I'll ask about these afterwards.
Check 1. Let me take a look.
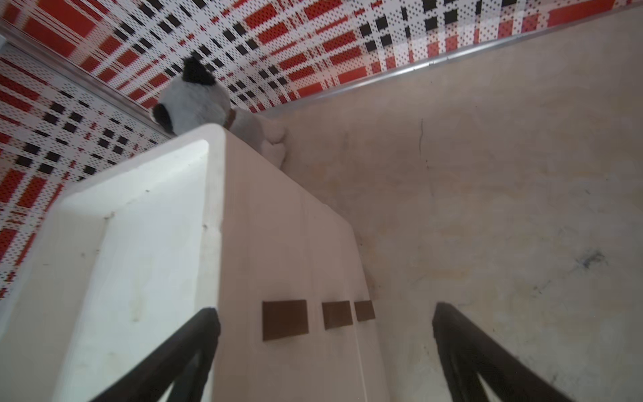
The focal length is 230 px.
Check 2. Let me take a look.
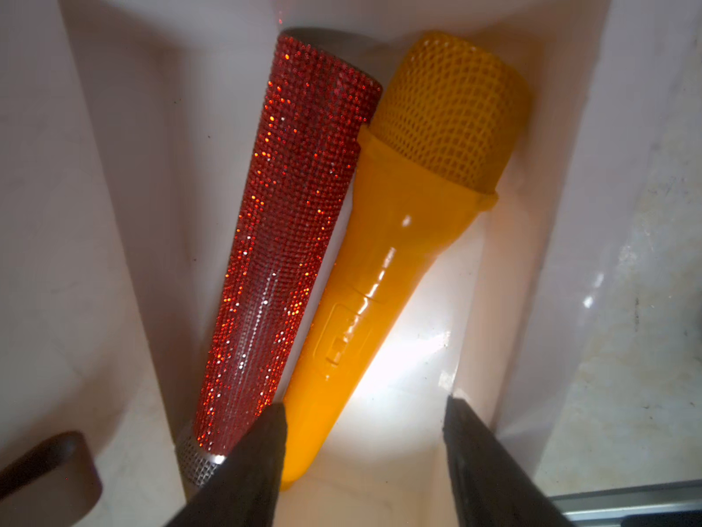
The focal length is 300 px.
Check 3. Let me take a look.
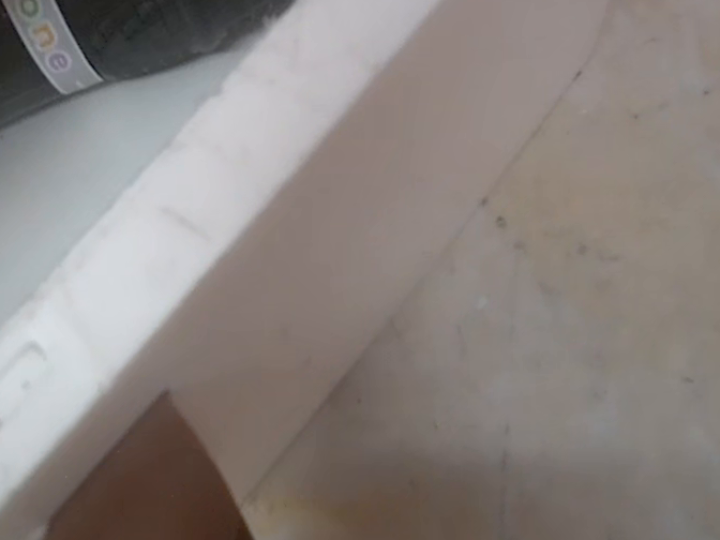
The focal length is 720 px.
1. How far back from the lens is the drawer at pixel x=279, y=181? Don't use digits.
Three inches
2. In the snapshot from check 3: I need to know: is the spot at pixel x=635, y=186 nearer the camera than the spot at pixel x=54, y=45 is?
No
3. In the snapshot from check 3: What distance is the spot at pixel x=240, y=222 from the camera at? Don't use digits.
Three inches
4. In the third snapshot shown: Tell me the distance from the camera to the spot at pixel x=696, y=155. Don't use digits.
Six inches
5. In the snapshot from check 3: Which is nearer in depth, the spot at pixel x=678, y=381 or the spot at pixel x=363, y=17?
The spot at pixel x=363, y=17
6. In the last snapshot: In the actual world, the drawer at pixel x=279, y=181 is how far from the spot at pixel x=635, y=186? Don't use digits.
Four inches
